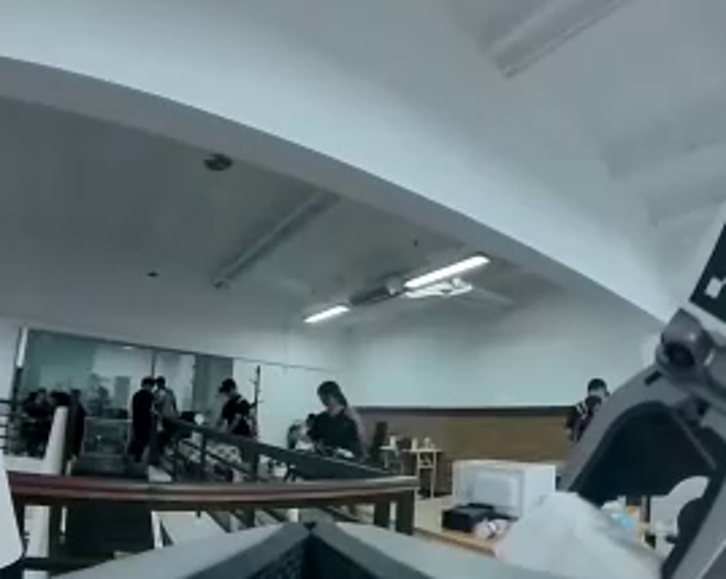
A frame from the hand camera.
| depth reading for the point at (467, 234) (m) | 2.11 |
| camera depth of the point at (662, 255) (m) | 3.95 |
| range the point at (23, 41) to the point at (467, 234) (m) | 2.03 |
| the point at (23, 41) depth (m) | 0.95 |
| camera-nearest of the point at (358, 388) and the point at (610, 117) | point at (610, 117) |
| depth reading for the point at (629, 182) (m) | 3.61 |
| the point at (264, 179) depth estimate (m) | 4.19 |
